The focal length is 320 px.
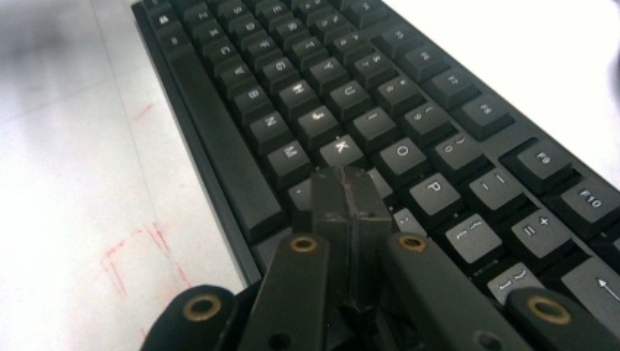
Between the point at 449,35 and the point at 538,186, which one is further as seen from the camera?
the point at 449,35

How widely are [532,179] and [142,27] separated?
219 millimetres

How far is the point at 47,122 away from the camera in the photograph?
17.9cm

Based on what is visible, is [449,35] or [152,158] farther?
[449,35]

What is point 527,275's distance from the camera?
9.6 cm

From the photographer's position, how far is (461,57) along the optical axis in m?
0.174

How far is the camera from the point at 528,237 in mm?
102

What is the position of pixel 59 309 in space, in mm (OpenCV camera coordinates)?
(-100, 53, 126)

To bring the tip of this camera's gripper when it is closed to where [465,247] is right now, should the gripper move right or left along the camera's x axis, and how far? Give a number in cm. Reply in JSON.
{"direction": "right", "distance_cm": 4.2}

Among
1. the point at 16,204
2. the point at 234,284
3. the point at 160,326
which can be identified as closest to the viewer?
the point at 160,326

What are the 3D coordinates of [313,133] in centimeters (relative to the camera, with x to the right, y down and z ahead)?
(0.2, -1.8, 13.2)

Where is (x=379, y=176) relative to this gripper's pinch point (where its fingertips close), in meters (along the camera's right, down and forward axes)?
(0.018, -0.008, 0.008)

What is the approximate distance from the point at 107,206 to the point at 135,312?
0.053 metres

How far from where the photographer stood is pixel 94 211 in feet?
0.483

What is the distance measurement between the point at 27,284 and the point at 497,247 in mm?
183

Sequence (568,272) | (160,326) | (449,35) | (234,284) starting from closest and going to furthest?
(160,326)
(568,272)
(234,284)
(449,35)

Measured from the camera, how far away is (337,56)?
158 millimetres

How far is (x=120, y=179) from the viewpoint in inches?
6.09

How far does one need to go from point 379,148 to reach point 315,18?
87 mm

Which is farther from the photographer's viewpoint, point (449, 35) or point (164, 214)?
point (449, 35)

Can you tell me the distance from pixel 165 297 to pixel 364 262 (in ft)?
0.290

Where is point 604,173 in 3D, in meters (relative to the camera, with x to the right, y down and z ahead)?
(0.126, -0.001, 0.134)

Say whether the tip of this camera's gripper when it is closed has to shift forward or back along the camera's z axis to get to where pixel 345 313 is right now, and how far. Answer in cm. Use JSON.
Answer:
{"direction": "back", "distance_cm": 2.7}

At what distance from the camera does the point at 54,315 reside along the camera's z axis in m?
0.125

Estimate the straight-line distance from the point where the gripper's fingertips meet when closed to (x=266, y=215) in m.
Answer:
0.026

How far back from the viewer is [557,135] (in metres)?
0.145

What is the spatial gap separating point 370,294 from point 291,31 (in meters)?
0.139
